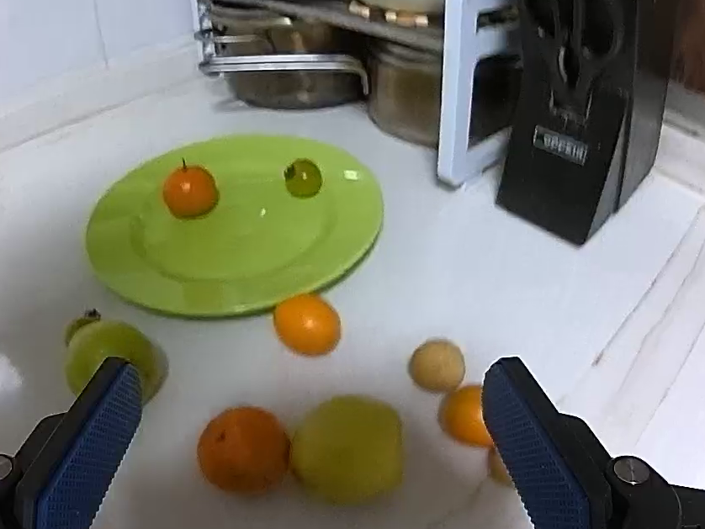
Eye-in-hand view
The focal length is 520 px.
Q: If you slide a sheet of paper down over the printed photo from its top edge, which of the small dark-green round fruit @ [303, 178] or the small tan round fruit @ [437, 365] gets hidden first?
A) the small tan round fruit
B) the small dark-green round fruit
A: B
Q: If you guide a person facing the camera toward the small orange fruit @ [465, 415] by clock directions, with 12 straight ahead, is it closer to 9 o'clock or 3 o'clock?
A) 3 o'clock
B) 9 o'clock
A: B
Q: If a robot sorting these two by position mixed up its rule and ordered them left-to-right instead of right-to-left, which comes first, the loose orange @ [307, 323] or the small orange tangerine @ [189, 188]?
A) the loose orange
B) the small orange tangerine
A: B
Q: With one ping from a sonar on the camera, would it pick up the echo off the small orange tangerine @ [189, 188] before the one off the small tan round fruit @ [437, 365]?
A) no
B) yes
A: A
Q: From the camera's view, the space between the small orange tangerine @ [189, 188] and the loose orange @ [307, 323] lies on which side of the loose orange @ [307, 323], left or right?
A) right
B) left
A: B
